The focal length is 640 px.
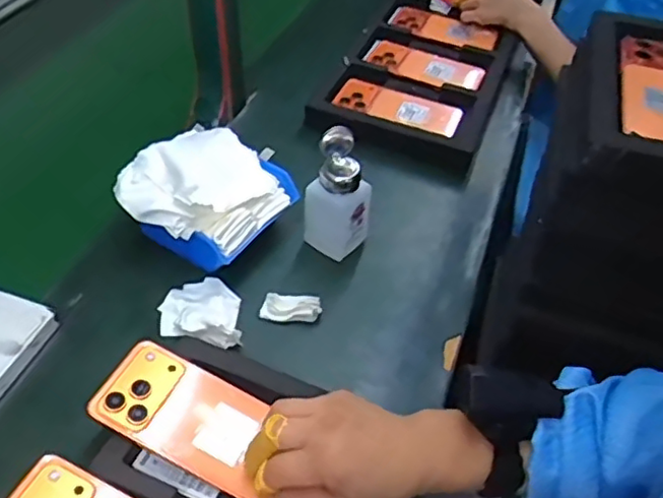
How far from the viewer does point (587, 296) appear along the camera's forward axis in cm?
55.8

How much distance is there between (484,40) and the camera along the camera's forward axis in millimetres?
982

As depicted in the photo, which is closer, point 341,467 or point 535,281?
point 341,467

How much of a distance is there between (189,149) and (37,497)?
344 mm

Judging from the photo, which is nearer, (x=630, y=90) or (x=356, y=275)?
(x=630, y=90)

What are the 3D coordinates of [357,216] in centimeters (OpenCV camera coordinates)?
(2.7, -3.3, 65.3)

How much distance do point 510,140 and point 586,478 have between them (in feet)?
1.616

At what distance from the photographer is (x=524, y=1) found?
37.42 inches

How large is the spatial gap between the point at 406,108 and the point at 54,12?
534 millimetres

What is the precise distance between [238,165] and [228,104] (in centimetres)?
18.8

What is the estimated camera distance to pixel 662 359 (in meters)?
0.565

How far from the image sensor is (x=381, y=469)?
43.5cm

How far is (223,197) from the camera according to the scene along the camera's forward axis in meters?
0.613

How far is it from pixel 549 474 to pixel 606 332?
187 mm

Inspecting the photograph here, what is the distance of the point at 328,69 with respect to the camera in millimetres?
883

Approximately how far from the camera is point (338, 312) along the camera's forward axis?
633mm

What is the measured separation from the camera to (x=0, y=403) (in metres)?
0.534

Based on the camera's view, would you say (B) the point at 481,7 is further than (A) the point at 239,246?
Yes

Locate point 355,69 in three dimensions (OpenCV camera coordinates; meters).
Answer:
(0.034, -0.250, 0.890)

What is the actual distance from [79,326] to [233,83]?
0.373 meters

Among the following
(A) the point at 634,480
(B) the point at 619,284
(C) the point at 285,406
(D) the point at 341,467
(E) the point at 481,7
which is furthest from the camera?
(E) the point at 481,7

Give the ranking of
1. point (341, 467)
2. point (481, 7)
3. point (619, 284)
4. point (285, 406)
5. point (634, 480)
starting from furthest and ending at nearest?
point (481, 7), point (619, 284), point (285, 406), point (341, 467), point (634, 480)

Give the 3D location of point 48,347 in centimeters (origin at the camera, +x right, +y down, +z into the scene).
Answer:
(-25.1, 8.7, 57.3)
